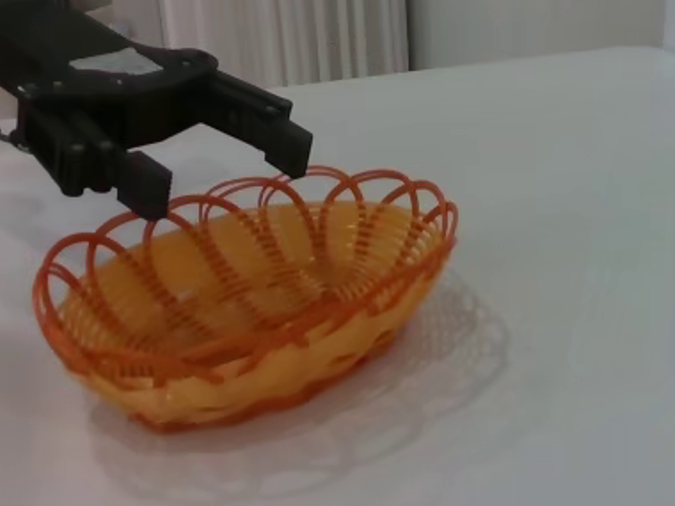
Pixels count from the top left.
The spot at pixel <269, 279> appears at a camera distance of 47.4 cm.
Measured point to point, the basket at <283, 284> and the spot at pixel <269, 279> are 0.7 cm apart.
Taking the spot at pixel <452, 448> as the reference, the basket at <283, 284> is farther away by 11.5 cm.
